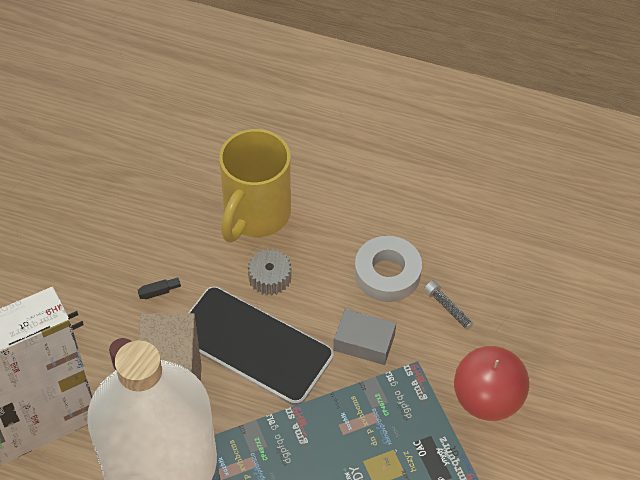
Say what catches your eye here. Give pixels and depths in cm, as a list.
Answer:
- phone (259, 346): 120.7 cm

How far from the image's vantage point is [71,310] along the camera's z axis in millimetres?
1237

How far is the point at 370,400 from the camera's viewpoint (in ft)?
3.836

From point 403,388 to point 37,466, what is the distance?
1.104 ft

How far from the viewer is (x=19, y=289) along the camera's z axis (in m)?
1.250

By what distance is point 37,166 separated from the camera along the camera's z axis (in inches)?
52.55

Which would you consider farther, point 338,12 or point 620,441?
point 338,12

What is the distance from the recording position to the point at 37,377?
41.92 inches

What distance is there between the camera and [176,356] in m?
1.100

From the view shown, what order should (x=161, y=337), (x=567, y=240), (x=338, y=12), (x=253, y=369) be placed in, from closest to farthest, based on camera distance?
(x=161, y=337)
(x=253, y=369)
(x=567, y=240)
(x=338, y=12)

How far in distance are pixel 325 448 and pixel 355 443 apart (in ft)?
0.089

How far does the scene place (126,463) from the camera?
89.3cm

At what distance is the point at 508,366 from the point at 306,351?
19.2cm

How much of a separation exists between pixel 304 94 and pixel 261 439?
1.375 feet

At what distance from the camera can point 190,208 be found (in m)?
1.306

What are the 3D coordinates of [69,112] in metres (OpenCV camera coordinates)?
(-0.269, -0.137, 1.376)

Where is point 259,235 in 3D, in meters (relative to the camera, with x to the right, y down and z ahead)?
(-0.061, -0.004, 1.285)

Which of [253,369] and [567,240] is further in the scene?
[567,240]
